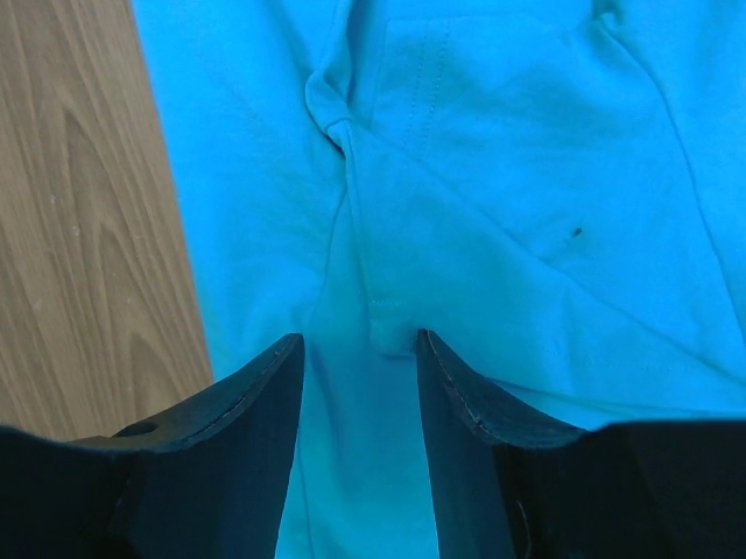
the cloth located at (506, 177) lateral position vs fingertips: 4.9 cm right.
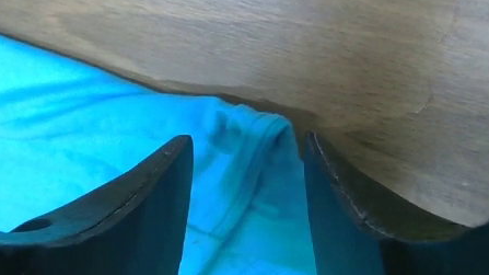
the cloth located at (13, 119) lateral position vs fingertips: 11.1 cm left.
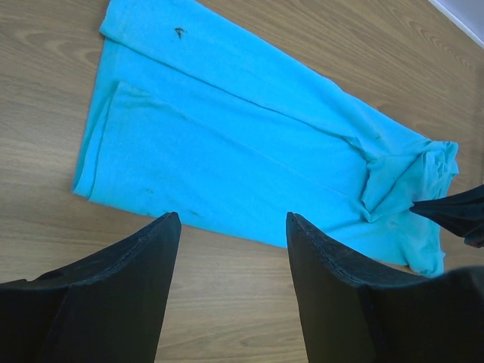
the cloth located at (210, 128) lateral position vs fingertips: 3.1 cm left.
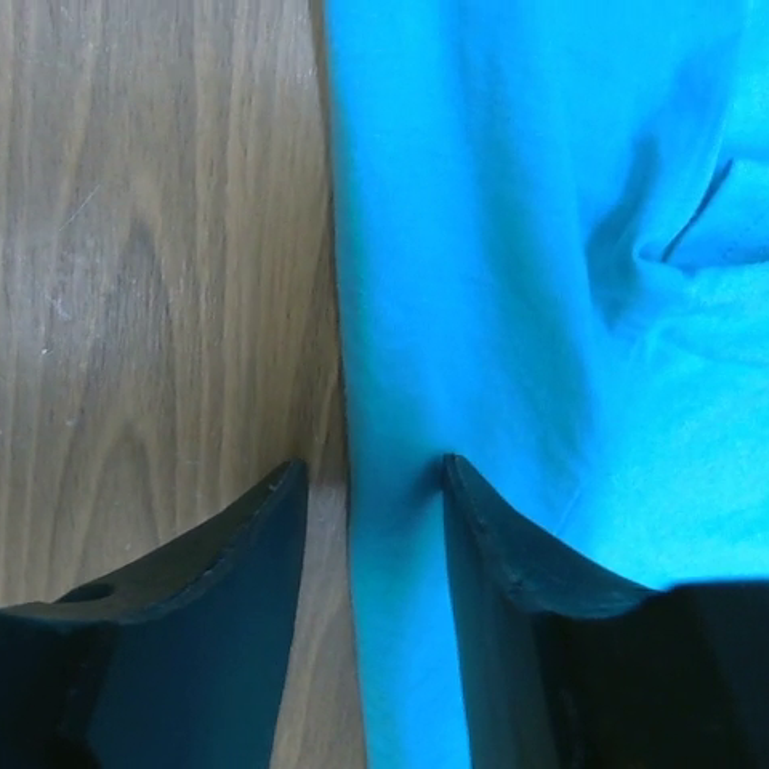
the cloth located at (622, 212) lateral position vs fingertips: 5.4 cm right.
